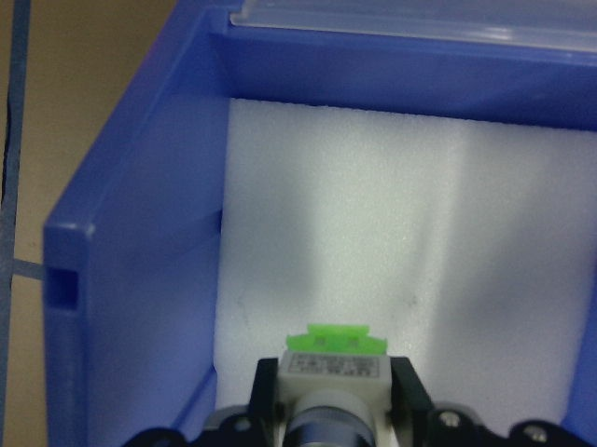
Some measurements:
how far away is the button near (x=335, y=362) from the camera in this shot
Measure in millimeters. Number only.

148

hey which is further back, the spot at (x=324, y=415) or the spot at (x=460, y=280)

spot at (x=460, y=280)

Need depth of the spot at (x=33, y=58) from the camera. Measure in millimeters. Number only.

242

distance camera the spot at (x=452, y=141)
Measure in millimeters. Number only.

223

Where along the depth axis is the spot at (x=326, y=397), counting from the camera (millimeters)? Number only.

137

How far does the camera sit from the spot at (x=29, y=193) (millimeters)? Number only.

254

